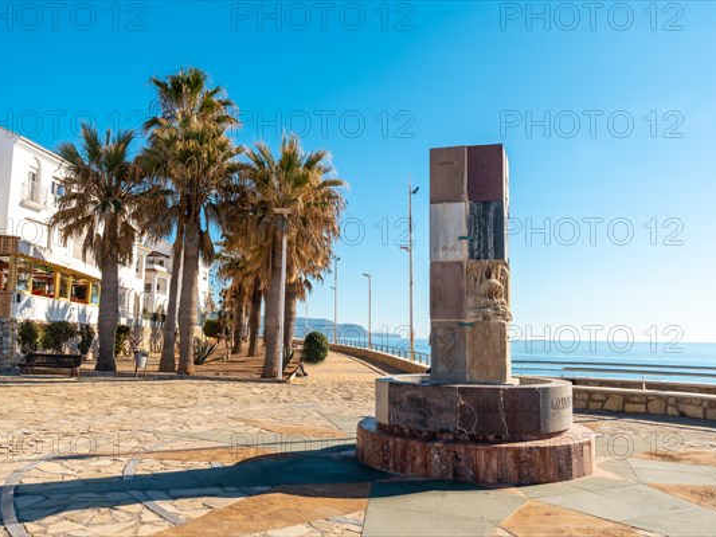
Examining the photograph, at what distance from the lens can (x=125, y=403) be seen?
13.9 m

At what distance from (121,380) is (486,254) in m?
16.3

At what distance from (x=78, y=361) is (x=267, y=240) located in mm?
8359

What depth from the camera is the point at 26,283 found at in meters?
24.7

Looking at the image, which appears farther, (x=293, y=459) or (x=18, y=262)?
(x=18, y=262)

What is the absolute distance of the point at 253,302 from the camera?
122 feet

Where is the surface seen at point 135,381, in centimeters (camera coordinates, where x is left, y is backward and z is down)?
(779, -1955, 397)

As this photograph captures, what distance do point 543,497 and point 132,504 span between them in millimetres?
4128

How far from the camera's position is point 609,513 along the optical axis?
5.23 m

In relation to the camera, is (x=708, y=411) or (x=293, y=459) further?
(x=708, y=411)

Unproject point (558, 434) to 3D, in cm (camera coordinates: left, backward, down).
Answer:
(-248, -689, 206)

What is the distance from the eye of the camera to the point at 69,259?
28.3m

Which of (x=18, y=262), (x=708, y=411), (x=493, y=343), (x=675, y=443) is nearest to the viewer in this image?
(x=493, y=343)

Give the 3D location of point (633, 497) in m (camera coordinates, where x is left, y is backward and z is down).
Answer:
(-2.87, -5.78, 2.38)

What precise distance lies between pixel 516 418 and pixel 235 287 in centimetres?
3457

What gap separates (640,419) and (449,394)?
24.2 ft

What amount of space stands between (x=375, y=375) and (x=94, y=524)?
20258 millimetres

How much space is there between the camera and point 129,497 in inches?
223

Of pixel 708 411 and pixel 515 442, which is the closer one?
pixel 515 442

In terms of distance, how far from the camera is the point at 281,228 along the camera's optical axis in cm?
2182

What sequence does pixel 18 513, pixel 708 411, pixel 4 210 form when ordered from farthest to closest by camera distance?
pixel 4 210, pixel 708 411, pixel 18 513

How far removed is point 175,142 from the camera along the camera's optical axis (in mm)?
21577

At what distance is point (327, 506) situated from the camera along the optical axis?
216 inches
